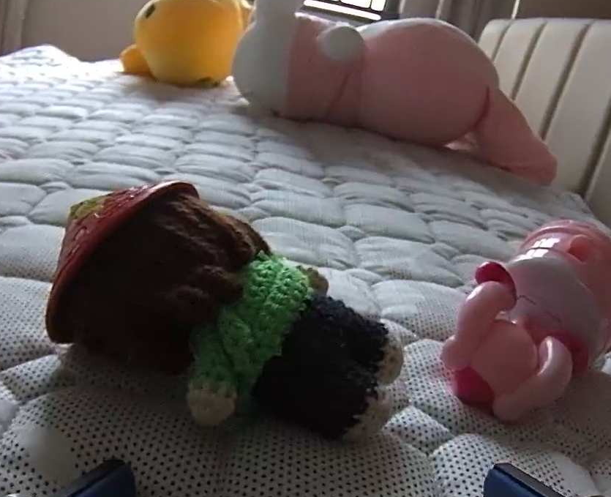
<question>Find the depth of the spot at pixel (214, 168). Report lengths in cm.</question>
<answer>The camera is 44.6 cm from the spot at pixel (214, 168).</answer>
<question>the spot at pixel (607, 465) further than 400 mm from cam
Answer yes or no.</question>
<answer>no</answer>
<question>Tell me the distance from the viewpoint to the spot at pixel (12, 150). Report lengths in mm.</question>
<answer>About 428 mm from the camera.</answer>
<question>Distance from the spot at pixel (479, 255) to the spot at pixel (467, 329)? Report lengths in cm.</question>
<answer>Straight line: 19.3 cm.</answer>
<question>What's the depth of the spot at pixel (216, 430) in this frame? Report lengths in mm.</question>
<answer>I'd say 160 mm.</answer>
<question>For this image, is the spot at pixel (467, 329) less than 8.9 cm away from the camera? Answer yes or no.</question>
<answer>no</answer>
